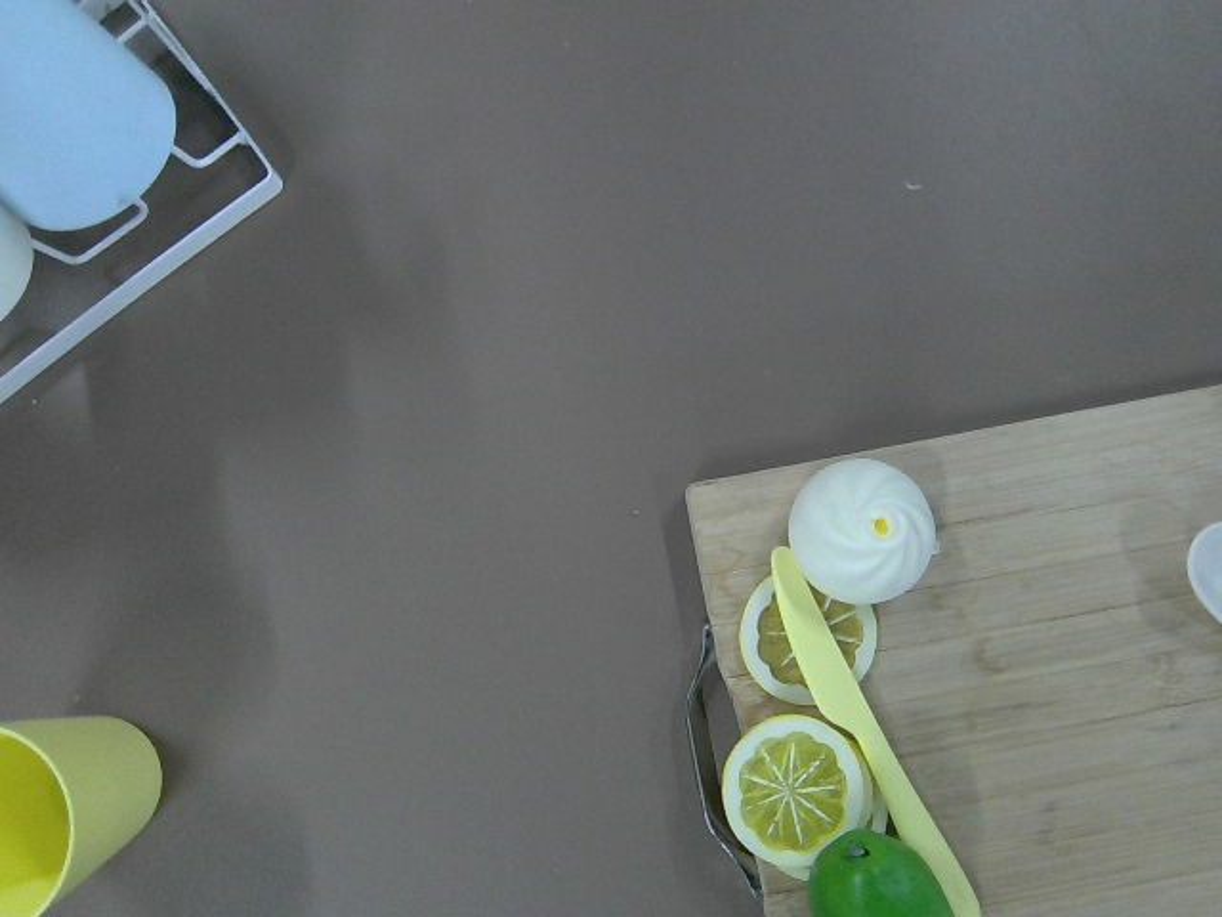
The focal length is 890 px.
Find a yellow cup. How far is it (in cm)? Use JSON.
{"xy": [79, 774], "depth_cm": 32.7}
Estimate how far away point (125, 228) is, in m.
0.417
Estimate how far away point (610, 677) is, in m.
0.393
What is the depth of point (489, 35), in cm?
43.4
